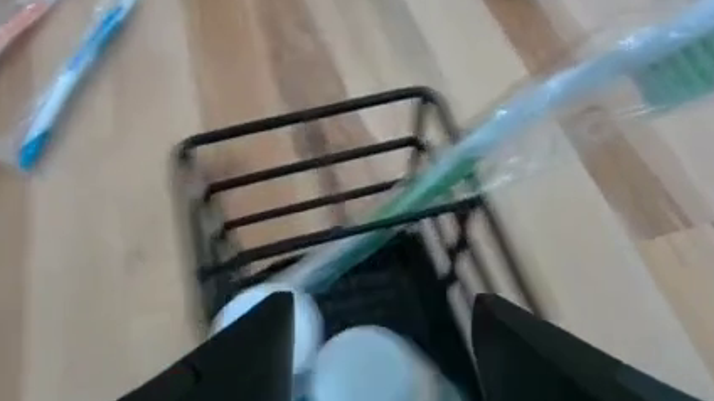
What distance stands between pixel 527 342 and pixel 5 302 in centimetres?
23.3

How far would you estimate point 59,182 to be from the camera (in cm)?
26.2

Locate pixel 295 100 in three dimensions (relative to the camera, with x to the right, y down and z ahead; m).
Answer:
(-0.033, -0.053, 0.289)

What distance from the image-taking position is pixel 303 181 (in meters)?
0.262

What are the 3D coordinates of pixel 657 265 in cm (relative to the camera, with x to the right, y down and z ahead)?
(12.8, 2.8, 23.6)

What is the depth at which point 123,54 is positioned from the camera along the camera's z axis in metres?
0.310

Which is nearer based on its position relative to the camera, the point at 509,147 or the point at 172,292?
the point at 509,147

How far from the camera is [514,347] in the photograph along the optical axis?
83 mm

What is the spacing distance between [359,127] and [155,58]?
0.418 feet

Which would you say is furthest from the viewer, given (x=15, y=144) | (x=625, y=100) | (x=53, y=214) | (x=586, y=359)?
(x=15, y=144)

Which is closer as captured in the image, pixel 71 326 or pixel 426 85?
pixel 71 326

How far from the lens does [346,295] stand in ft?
0.740

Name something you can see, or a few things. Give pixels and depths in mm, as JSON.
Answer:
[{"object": "green-bristled toothbrush", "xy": [581, 80], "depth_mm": 105}]

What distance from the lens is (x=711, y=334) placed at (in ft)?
0.720

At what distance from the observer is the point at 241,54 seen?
30.9cm

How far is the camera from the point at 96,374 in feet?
0.694

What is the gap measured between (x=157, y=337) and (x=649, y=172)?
23.4 cm

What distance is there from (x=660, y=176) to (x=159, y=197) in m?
0.237
